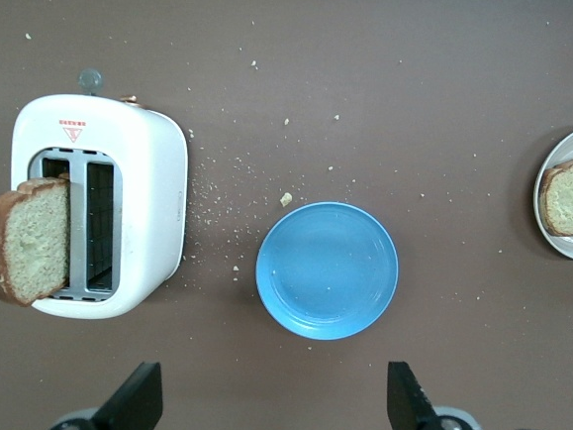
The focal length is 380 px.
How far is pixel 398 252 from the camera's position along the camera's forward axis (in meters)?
0.551

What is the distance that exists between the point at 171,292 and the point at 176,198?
0.514ft

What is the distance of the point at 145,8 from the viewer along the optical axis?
19.70 inches

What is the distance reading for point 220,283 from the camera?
1.814ft

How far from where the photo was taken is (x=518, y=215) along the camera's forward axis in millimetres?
544

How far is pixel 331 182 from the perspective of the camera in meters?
0.535

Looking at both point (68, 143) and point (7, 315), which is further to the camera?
point (7, 315)

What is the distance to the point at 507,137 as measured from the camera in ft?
1.732

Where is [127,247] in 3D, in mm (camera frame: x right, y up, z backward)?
(-155, -31, -377)

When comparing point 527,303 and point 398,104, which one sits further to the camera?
point 527,303

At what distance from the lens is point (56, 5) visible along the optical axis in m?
0.499

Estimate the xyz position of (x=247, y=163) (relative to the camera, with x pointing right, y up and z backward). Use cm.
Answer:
(-5.2, 7.0, -53.0)

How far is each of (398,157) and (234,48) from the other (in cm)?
26.4

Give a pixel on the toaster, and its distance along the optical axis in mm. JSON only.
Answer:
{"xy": [153, 202], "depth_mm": 396}

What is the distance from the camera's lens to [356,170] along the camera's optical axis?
0.533m

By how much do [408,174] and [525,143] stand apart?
0.569 feet

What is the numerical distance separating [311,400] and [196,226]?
0.318 metres
